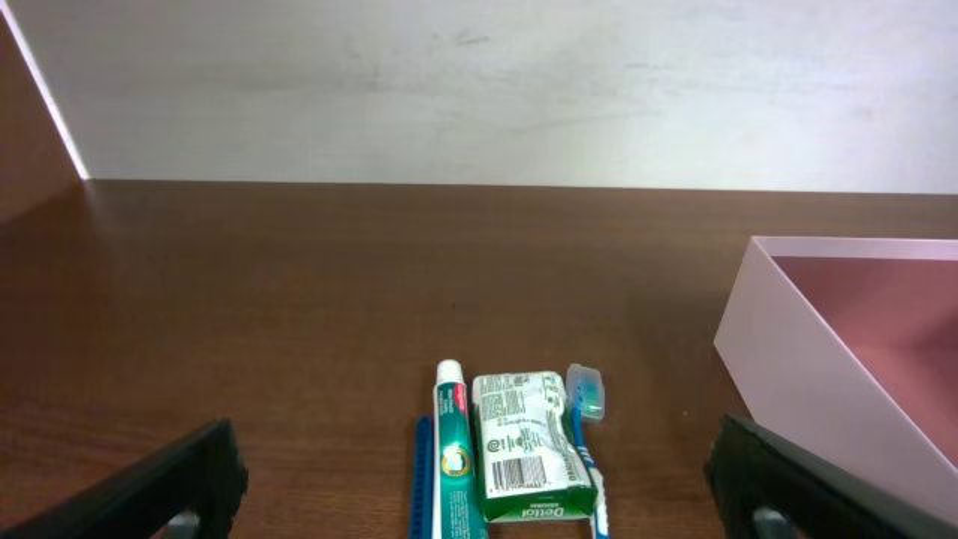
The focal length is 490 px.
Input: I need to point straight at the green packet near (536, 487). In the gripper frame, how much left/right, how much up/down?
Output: Move 2.8 cm right and 12.5 cm down.
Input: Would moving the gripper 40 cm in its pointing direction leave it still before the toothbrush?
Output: Nope
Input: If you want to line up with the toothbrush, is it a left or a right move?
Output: It's right for the toothbrush.
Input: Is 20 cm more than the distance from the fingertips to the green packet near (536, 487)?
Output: Yep
